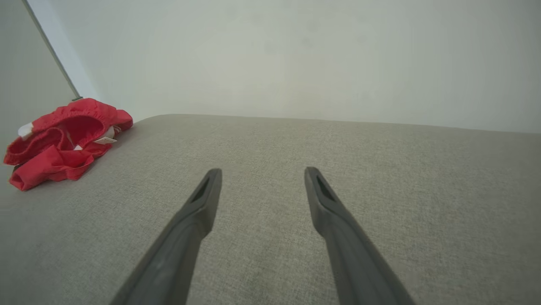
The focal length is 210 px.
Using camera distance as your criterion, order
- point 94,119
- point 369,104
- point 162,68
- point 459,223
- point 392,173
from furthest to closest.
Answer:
1. point 162,68
2. point 369,104
3. point 94,119
4. point 392,173
5. point 459,223

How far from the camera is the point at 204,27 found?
555mm

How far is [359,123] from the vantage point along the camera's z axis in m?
0.374

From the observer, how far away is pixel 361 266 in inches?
2.37

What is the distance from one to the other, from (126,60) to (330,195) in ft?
3.025

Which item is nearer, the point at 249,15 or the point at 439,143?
the point at 439,143

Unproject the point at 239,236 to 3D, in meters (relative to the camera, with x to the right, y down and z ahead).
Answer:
(-0.028, 0.078, 0.193)

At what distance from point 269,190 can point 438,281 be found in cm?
15.9

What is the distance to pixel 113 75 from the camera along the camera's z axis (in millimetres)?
811

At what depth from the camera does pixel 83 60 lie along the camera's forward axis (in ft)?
2.782

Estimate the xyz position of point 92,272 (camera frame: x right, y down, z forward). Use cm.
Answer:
(-17.2, 11.6, 19.3)

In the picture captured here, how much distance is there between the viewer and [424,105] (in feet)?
1.446

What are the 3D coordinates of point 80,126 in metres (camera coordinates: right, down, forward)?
(-0.345, -0.048, 0.368)

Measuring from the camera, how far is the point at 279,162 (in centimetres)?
27.4

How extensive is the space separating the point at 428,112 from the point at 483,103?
0.095 meters

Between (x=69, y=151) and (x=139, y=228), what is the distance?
0.247 meters

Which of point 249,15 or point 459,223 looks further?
point 249,15

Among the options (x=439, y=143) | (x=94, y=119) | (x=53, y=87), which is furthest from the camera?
(x=53, y=87)

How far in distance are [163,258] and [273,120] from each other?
14.58 inches

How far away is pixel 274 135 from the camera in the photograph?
13.70 inches

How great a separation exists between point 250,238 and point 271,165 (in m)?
0.104

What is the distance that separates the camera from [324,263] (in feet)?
0.532

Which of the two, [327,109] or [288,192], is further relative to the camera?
[327,109]
